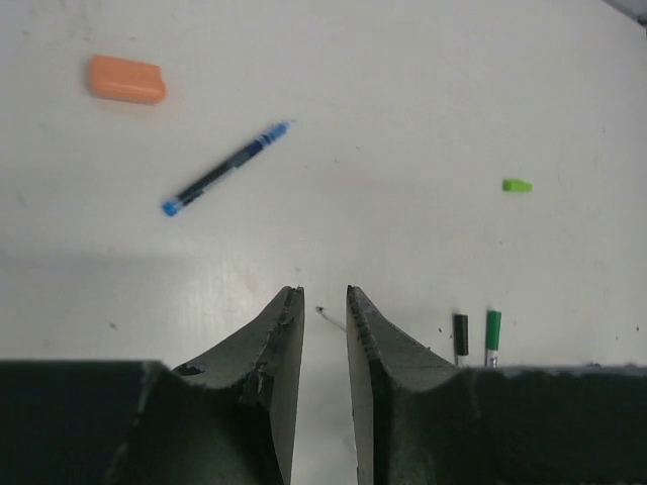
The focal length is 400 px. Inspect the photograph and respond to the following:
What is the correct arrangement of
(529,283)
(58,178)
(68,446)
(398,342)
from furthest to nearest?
1. (529,283)
2. (58,178)
3. (398,342)
4. (68,446)

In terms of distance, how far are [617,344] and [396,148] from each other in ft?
1.550

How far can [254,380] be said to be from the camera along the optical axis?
0.065 m

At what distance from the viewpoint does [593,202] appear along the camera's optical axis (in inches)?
21.86

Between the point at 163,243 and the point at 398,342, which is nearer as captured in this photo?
the point at 398,342

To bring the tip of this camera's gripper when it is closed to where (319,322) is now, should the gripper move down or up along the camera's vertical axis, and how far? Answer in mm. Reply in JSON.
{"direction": "down", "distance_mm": 44}

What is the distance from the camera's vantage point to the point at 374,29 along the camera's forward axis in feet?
1.196

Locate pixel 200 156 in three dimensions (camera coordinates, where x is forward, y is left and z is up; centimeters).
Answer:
(28.0, 8.7, 6.4)

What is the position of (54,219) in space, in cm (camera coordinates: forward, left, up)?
(23.4, 16.1, 1.6)

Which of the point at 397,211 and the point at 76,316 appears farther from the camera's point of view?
the point at 397,211

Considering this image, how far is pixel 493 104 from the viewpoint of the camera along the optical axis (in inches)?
17.70

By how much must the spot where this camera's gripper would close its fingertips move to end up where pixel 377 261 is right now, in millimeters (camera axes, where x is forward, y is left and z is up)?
(206, -48, 5)

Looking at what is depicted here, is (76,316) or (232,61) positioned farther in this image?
(232,61)

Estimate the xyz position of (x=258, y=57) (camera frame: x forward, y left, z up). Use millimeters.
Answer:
(305, 51, 147)

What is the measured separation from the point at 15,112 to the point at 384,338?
0.255 metres

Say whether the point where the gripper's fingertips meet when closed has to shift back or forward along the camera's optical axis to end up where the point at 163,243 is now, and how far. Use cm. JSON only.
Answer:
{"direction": "forward", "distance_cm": 11.6}

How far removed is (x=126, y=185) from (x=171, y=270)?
62 mm

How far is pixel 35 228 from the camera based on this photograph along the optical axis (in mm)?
229

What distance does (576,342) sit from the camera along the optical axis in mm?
517

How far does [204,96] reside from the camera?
0.283 meters

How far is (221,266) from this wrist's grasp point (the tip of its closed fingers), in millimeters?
154

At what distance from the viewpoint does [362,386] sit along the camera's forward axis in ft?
0.294

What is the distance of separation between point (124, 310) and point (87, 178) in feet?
0.282

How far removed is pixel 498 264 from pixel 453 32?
0.839 ft

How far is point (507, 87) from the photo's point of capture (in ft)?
1.522

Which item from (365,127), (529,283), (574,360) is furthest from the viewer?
(574,360)

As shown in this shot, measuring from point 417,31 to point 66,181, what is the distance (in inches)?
13.44
